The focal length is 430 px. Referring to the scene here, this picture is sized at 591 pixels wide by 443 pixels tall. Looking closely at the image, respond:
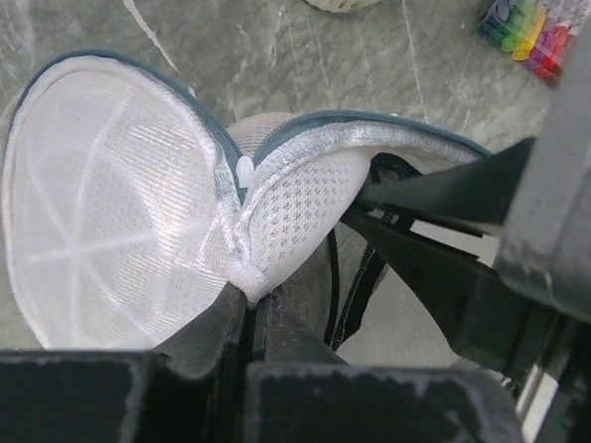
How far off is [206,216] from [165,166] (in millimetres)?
26

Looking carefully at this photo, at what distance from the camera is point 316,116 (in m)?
0.147

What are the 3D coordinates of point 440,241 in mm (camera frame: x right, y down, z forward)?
(49, 7, 149)

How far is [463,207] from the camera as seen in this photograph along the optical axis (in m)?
0.128

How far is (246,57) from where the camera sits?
29.2 cm

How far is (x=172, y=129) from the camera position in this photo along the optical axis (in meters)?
0.146

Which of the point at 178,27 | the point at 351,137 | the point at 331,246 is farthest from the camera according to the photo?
the point at 178,27

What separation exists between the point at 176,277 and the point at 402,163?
0.320 ft

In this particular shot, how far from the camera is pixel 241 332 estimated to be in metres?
0.092

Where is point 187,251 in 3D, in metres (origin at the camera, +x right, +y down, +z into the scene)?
(-0.037, 0.010, 0.144)

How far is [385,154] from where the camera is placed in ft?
0.547

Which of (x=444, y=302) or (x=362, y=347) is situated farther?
(x=362, y=347)

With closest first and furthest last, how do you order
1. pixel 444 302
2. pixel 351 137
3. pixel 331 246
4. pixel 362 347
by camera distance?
pixel 444 302 < pixel 351 137 < pixel 331 246 < pixel 362 347

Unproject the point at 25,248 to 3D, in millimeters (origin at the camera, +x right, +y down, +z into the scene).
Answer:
(-135, 14, 206)

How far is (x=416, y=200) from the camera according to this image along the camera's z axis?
5.86 inches

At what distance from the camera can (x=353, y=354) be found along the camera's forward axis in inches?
12.30

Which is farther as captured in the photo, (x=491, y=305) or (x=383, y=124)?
(x=383, y=124)

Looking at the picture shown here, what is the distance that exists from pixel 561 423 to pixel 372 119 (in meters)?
0.106

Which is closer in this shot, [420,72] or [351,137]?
[351,137]

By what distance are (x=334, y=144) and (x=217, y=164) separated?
40 mm

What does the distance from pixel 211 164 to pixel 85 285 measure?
0.086 metres

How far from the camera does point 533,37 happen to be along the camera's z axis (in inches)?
13.70

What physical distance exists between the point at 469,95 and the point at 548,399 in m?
0.290
